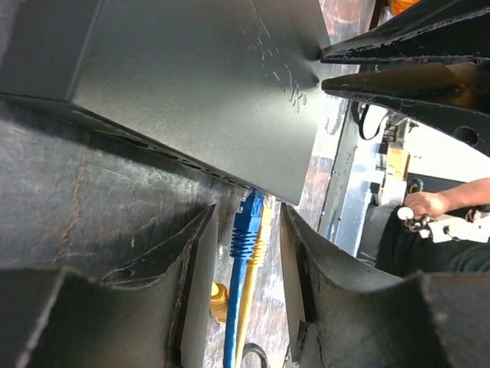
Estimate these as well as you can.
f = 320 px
Does the end effector need a leftward or rightward shift to align with the yellow plug located at (219, 291)? Return JSON.
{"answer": "left"}
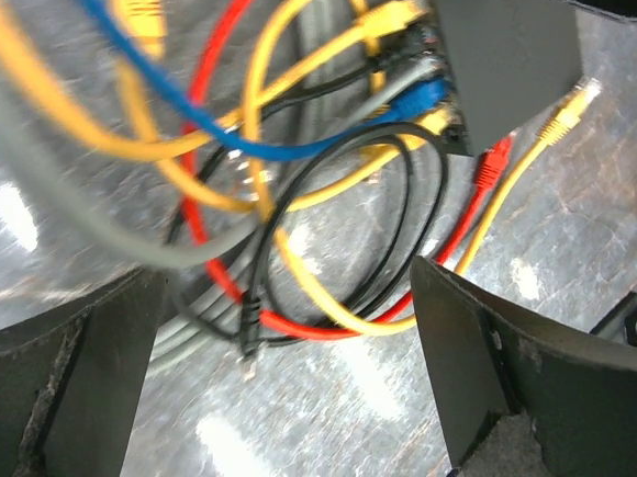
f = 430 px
Does the end effector need a leftward or rightward shift to align with the red plug located at (491, 167)? Return JSON.
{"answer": "right"}
